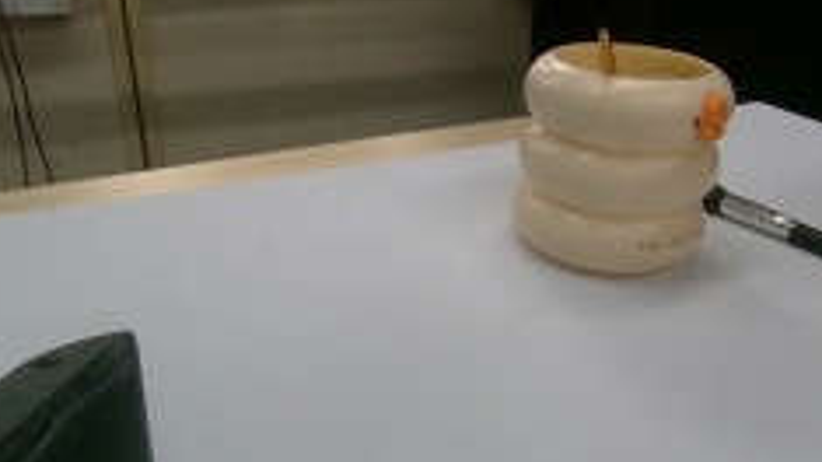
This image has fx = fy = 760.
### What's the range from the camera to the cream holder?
0.352 metres.

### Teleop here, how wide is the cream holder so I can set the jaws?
0.095 metres.

